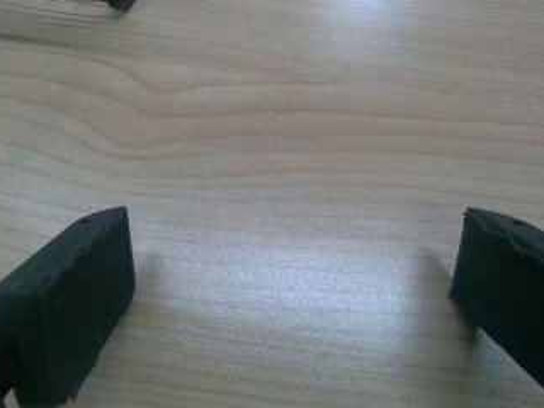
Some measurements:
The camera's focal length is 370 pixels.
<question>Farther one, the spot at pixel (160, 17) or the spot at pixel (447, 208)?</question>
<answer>spot at pixel (160, 17)</answer>
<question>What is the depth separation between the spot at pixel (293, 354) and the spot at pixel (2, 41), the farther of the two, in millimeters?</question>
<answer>49</answer>
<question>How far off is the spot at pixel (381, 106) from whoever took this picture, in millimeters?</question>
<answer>134</answer>
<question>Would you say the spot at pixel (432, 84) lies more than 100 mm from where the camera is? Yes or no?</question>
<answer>yes</answer>
